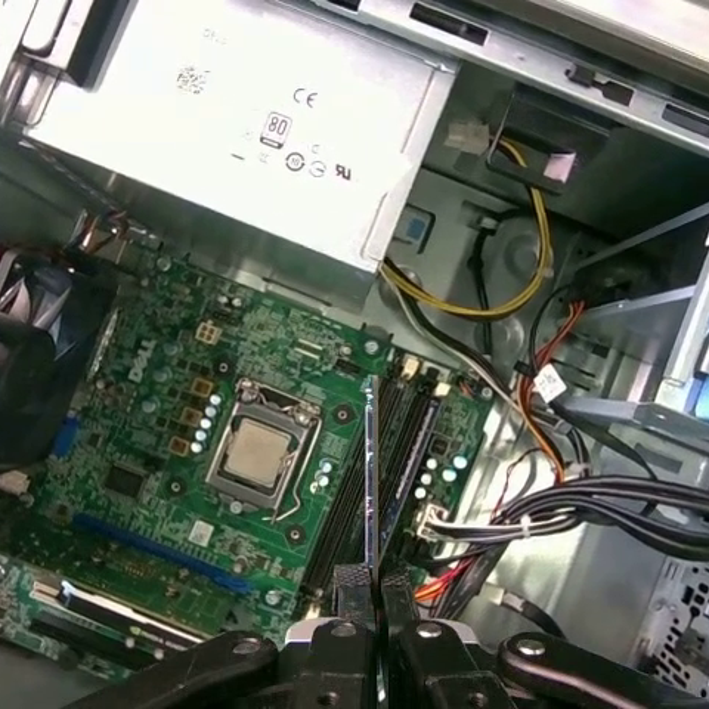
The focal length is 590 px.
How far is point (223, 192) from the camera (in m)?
0.20
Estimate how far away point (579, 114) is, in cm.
20.2
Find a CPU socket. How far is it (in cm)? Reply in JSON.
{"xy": [271, 435], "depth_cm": 33.7}
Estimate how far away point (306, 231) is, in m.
0.20
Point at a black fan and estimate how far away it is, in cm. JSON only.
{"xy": [14, 368], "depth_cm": 23.4}
